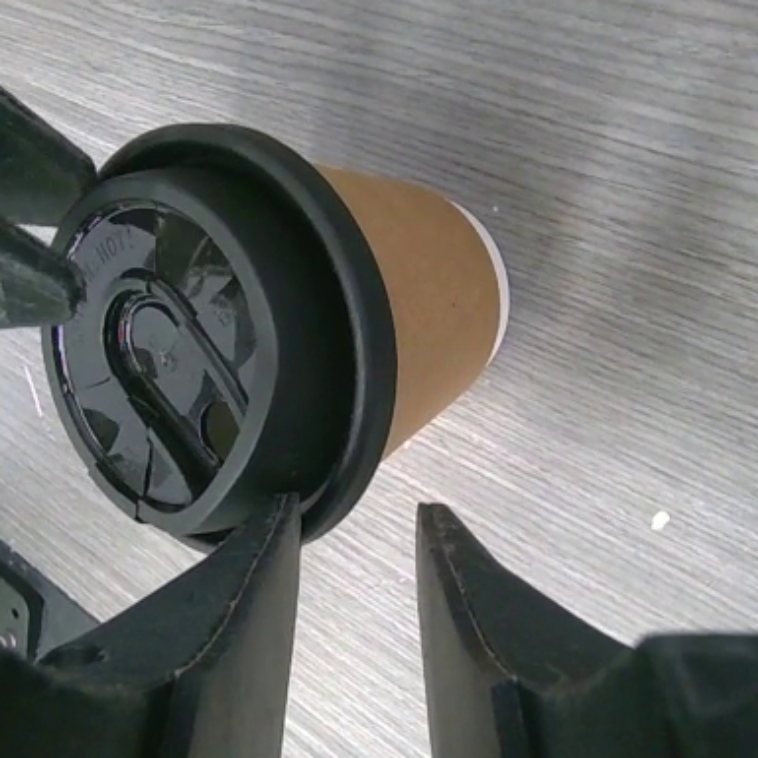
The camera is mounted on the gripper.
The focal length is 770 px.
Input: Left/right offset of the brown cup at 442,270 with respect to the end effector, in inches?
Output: right: 0.8 in
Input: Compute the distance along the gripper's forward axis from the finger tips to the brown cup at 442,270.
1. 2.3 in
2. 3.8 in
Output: 1.
